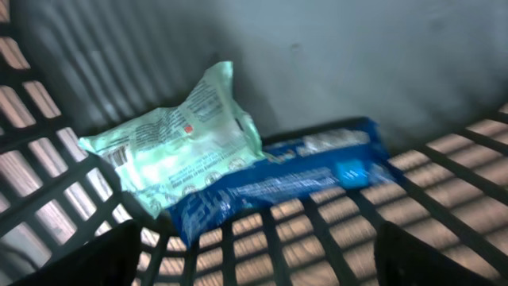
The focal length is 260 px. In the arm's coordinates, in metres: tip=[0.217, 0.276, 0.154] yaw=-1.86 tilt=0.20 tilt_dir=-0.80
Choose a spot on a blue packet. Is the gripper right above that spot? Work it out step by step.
Blue packet: pixel (337, 157)
Spot straight below the gripper: (241, 156)
Error right in the image ≈ 0.071 m
Error up in the image ≈ -0.003 m
Image right, in the arm's axes = (cos(yaw), sin(yaw)) = (cos(-1.86), sin(-1.86)) = (-0.285, -0.958)
Image up, in the arm's axes = (-sin(yaw), cos(yaw)) = (0.958, -0.285)
Move = error right × image right + error up × image up = 0.071 × (-0.285, -0.958) + (-0.003) × (0.958, -0.285) = (-0.023, -0.067) m
Target = tip + move = (0.217, 0.276) + (-0.023, -0.067) = (0.194, 0.209) m
Distance to move = √((-0.023)² + (-0.067)²) = 0.071 m
Lined up (within 0.02 m)? 0.071 ≥ 0.02, so no
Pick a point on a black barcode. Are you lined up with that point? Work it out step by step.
Black barcode: pixel (115, 156)
Spot straight below the gripper: (241, 156)
Error right in the image ≈ -0.088 m
Error up in the image ≈ -0.001 m
Image right, in the arm's axes = (cos(yaw), sin(yaw)) = (cos(-1.86), sin(-1.86)) = (-0.285, -0.958)
Image up, in the arm's axes = (-sin(yaw), cos(yaw)) = (0.958, -0.285)
Move = error right × image right + error up × image up = -0.088 × (-0.285, -0.958) + (-0.001) × (0.958, -0.285) = (0.024, 0.085) m
Target = tip + move = (0.217, 0.276) + (0.024, 0.085) = (0.241, 0.361) m
Distance to move = √(0.024² + 0.085²) = 0.088 m
Lined up (within 0.02 m)? 0.088 ≥ 0.02, so no
